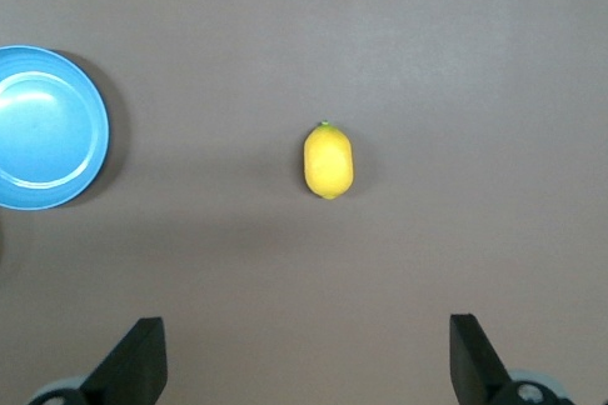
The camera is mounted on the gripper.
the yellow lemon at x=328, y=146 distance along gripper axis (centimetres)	39.4
